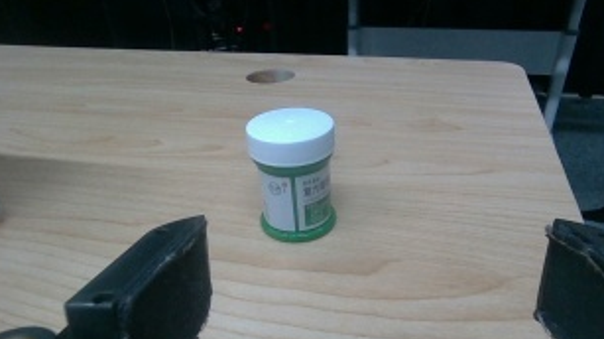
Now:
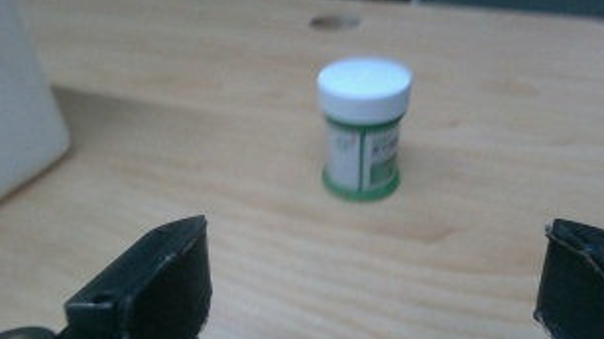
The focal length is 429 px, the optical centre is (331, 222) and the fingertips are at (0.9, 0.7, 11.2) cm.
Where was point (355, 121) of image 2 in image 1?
[283, 165]
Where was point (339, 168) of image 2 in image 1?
[274, 211]
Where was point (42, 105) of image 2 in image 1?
out of view
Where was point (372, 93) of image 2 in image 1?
[298, 138]
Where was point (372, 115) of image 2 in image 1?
[299, 159]
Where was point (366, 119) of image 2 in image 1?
[294, 162]
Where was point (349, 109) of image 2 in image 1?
[277, 154]
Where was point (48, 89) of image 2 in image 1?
out of view
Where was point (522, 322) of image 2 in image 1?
out of view
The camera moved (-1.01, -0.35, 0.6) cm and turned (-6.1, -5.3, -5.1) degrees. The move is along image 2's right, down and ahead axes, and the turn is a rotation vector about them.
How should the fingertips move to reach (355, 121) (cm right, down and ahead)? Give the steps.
Match in image 1: (283, 165)
Lens distortion: small
With the camera's turn undone = (283, 165) rotated by (6.1, 5.3, 5.1) degrees = (330, 116)
Shift in x = 330 - 355 = -25 px
Pixels from centre = 330 - 331 = -1 px
Depth = (focal length * move right - pixels from centre * move ahead) / shift = (429 * (-1.01) - (-1) * 0.6) / (-25) = (-433.29 - (-0.6)) / (-25) = -432.69 / (-25) = 17.3 cm
Right of the camera = (x - centre x) * depth / focal length = (355 - 331) * 17.3 / 429 = 1.0 cm
Down from the camera = (y - centre y) * depth / focal length = (121 - 222) * 17.3 / 429 = -4.1 cm
Offset = (right, down, depth) - fingertips = (1.0, -4.1, 17.3) - (0.9, 0.7, 11.2) = (0.1, -4.8, 6.1) cm
Between the fingers? no
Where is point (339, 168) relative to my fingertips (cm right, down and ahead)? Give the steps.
Match in image 1: (274, 211)
Lens distortion: small
With the camera's turn undone = (274, 211) rotated by (6.1, 5.3, 5.1) degrees = (317, 162)
Shift in x = 317 - 339 = -22 px
Pixels from centre = 317 - 331 = -14 px
Depth = (focal length * move right - pixels from centre * move ahead) / shift = (429 * (-1.01) - (-14) * 0.6) / (-22) = (-433.29 - (-8.4)) / (-22) = -424.89 / (-22) = 19.3 cm
Right of the camera = (x - centre x) * depth / focal length = (339 - 331) * 19.3 / 429 = 0.4 cm
Down from the camera = (y - centre y) * depth / focal length = (168 - 222) * 19.3 / 429 = -2.4 cm
Offset = (right, down, depth) - fingertips = (0.4, -2.4, 19.3) - (0.9, 0.7, 11.2) = (-0.5, -3.1, 8.1) cm
Between the fingers? no
